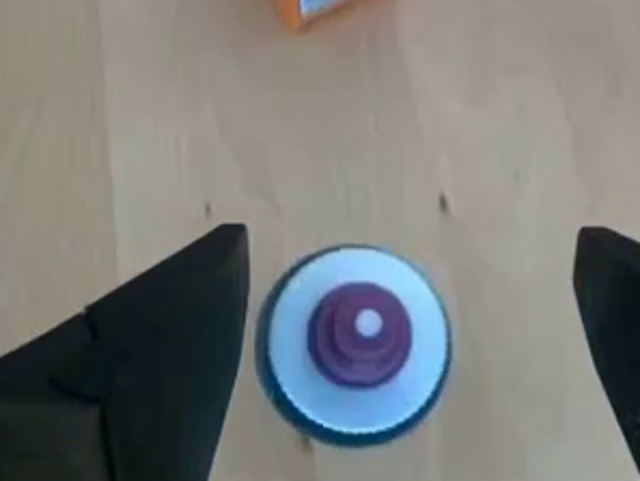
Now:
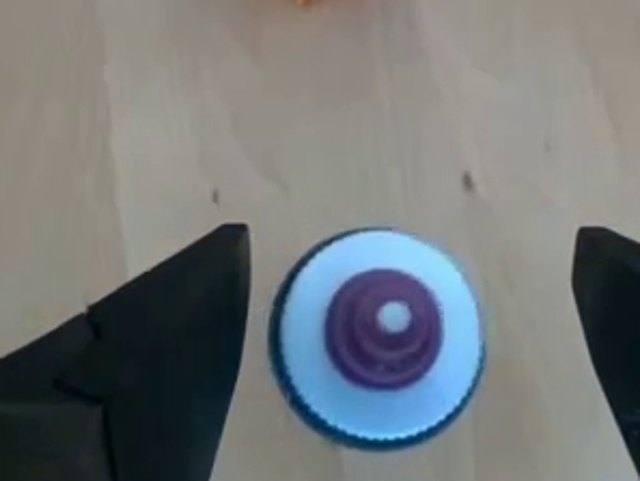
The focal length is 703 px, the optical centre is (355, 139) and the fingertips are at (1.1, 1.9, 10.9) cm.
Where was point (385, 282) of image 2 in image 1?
[363, 293]
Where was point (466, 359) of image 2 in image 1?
[433, 362]
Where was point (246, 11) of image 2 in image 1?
[242, 37]
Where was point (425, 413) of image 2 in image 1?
[396, 409]
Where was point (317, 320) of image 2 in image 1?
[301, 325]
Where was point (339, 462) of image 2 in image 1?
[311, 462]
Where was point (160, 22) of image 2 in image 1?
[160, 42]
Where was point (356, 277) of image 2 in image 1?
[337, 288]
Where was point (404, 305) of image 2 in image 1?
[378, 313]
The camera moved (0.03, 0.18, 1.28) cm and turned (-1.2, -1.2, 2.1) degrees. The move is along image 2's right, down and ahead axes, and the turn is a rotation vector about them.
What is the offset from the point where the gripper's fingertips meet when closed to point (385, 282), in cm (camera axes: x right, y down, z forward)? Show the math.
Same point in image 1: (363, 293)
Lens distortion: small
With the camera's turn undone = (363, 293) rotated by (1.2, 1.2, -2.1) degrees = (383, 277)
Shift in y = 277 − 282 = -5 px, too small to triangulate
Depth ≈ 9.1 cm
Right of the camera = (x − centre x) × depth ÷ focal length = (385 − 355) × 9.1 ÷ 703 = 0.4 cm
Down from the camera = (y − centre y) × depth ÷ focal length = (282 − 139) × 9.1 ÷ 703 = 1.9 cm
Offset = (right, down, depth) − fingertips = (0.4, 1.9, 9.1) − (1.1, 1.9, 10.9) = (-0.7, 0.0, -1.8) cm
Is that point where the fingertips would close? yes
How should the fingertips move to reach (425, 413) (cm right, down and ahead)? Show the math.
Same point in image 1: (396, 409)
Lens distortion: small
With the camera's turn undone = (396, 409) rotated by (1.2, 1.2, -2.1) degrees = (420, 391)
Shift in y = 391 − 413 = -22 px
Pixels from centre = 391 − 139 = 252 px
Depth = (focal length × move down − pixels from centre × move ahead) ÷ shift = (703 × 0.18 − 252 × 1.28) ÷ (-22) = (126.54 − 322.56) ÷ (-22) = -196.02 ÷ (-22) = 8.9 cm
Right of the camera = (x − centre x) × depth ÷ focal length = (425 − 355) × 8.9 ÷ 703 = 0.9 cm
Down from the camera = (y − centre y) × depth ÷ focal length = (413 − 139) × 8.9 ÷ 703 = 3.5 cm
Offset = (right, down, depth) − fingertips = (0.9, 3.5, 8.9) − (1.1, 1.9, 10.9) = (-0.2, 1.6, -2.0) cm
Is that point where the fingertips would close? yes
